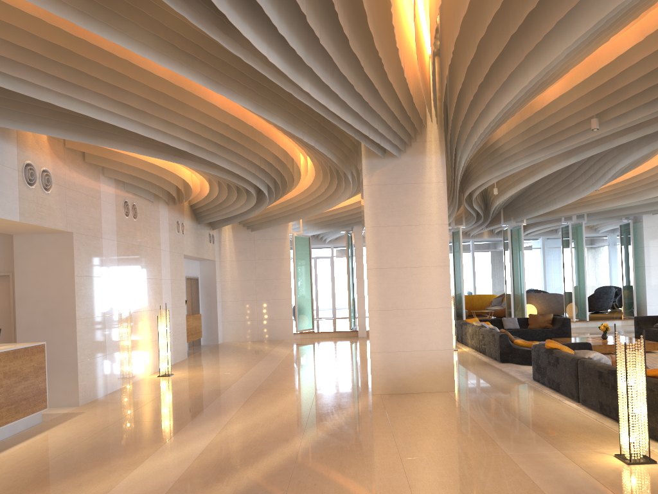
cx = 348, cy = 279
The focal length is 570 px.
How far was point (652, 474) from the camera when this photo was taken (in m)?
4.64

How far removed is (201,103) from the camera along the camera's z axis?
6939 millimetres

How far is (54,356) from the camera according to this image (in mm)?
8498

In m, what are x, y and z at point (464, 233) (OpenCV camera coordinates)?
(4.86, -1.97, 23.99)

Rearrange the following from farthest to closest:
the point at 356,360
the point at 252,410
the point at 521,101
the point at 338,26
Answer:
the point at 356,360 → the point at 252,410 → the point at 521,101 → the point at 338,26

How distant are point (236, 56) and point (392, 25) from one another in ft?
6.62

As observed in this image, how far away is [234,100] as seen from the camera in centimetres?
565

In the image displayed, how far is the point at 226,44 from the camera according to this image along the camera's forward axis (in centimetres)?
439

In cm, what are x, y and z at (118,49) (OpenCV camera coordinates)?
(-220, -221, 546)

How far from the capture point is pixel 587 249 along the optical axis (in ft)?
84.8

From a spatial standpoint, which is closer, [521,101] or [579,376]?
[521,101]

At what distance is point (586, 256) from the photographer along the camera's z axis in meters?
25.8

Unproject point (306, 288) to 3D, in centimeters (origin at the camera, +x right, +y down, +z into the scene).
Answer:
(-142, 28, 1896)

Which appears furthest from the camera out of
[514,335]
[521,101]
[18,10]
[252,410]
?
[514,335]

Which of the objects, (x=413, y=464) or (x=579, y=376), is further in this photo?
(x=579, y=376)

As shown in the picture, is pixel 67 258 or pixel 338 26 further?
pixel 67 258

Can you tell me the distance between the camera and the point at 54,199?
8.00 meters

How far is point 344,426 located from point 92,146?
19.2 feet

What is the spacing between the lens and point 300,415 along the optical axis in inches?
289

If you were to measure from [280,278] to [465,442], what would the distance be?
43.1 ft

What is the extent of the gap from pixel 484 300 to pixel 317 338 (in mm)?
7843

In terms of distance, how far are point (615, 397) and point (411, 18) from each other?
5.16m

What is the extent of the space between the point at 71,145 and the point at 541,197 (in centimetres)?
1152
